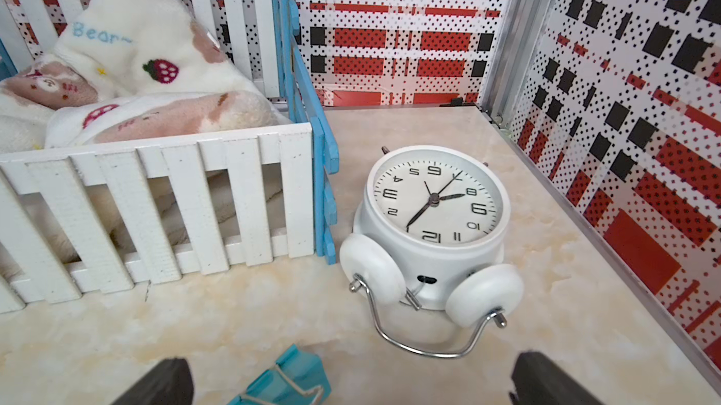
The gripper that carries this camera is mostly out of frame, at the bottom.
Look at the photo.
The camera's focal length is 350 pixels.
### Right or left: which way to slide the gripper toward the teal binder clip @ (280, 400)?
Left

### teleop check: sideways distance from claw to the white alarm clock @ (422, 253)? Give it in mm.
Right 45 mm

### How far ahead, along the approach direction, is the teal binder clip @ (280, 400) from the gripper fingers? Give it in mm.
About 46 mm

### For alignment with the teal binder clip @ (280, 400), how much vertical motion in the tool frame does the gripper need? Give it in mm.
Down 77 mm

### Still short of the white alarm clock @ (422, 253) after the jaws advance 200 mm straight ahead?
No

